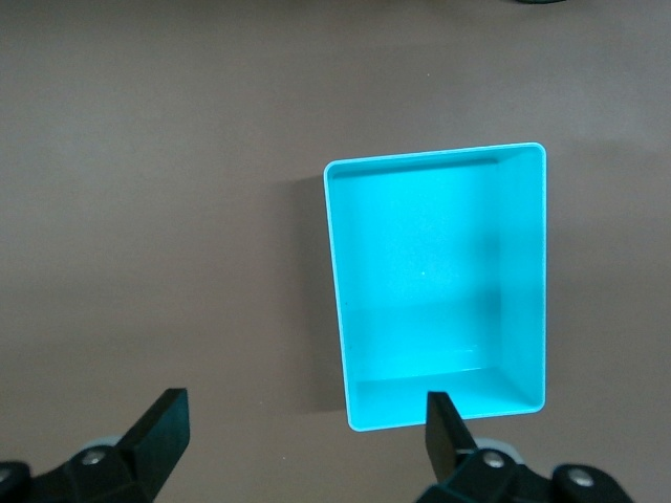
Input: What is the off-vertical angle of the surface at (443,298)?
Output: 89 deg
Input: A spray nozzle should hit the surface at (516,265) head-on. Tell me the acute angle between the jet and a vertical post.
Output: 89 deg
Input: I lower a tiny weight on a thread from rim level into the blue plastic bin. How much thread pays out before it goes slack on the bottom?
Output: 10.1 cm
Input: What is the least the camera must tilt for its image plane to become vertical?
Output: 81 deg
